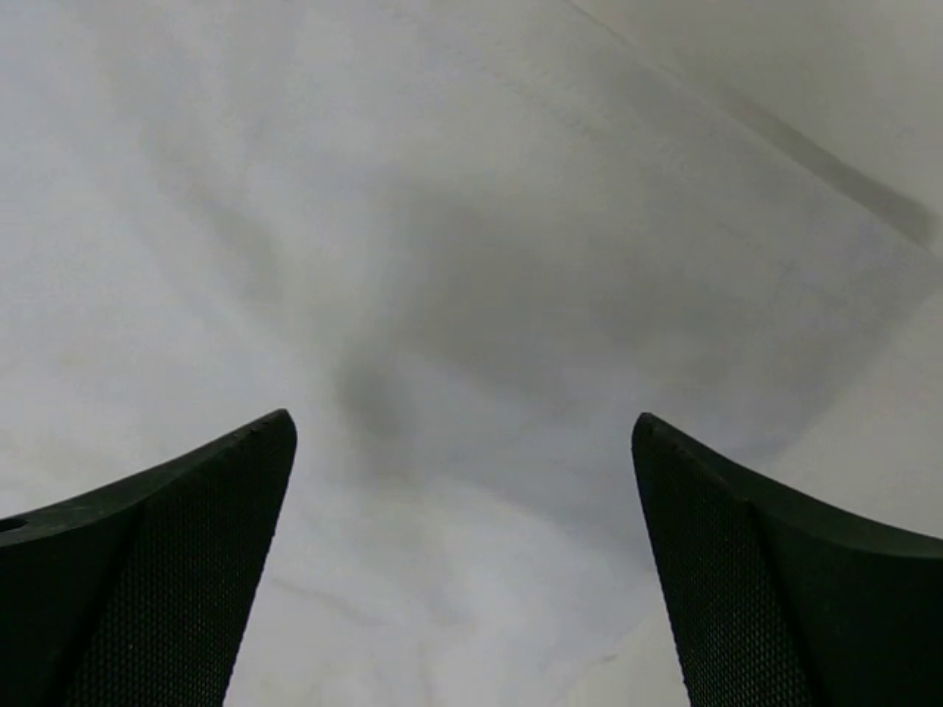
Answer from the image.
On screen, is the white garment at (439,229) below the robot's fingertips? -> no
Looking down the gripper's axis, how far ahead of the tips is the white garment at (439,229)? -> 44 mm
